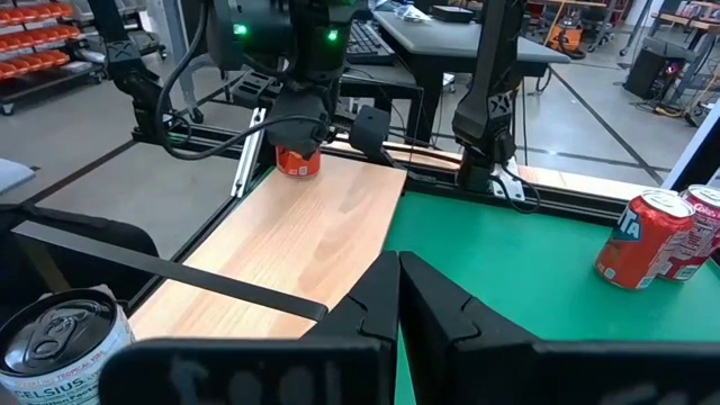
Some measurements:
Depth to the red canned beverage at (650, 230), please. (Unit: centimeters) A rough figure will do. 42 centimeters
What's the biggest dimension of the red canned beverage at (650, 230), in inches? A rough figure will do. 5 inches
